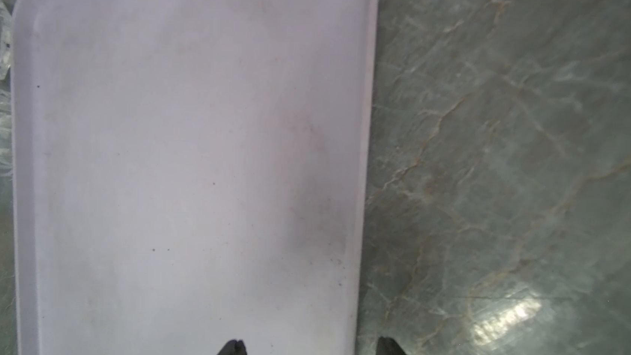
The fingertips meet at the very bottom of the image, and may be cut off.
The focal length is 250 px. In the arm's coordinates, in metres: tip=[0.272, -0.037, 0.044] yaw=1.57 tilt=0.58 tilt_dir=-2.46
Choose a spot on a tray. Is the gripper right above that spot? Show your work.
Tray: pixel (191, 101)
Where the gripper would land: (332, 314)
Gap right in the image ≈ -0.082 m
Gap up in the image ≈ 0.107 m
Image right, in the arm's axes = (cos(yaw), sin(yaw)) = (cos(1.57), sin(1.57)) = (0.001, 1.000)
Image up, in the arm's axes = (-sin(yaw), cos(yaw)) = (-1.000, 0.001)
Move = gap right × image right + gap up × image up = -0.082 × (0.001, 1.000) + 0.107 × (-1.000, 0.001) = (-0.107, -0.082) m
Target = tip + move = (0.272, -0.037) + (-0.107, -0.082) = (0.165, -0.119) m
Distance to move = √((-0.107)² + (-0.082)²) = 0.135 m
Lined up (within 0.02 m)? 0.135 ≥ 0.02, so no
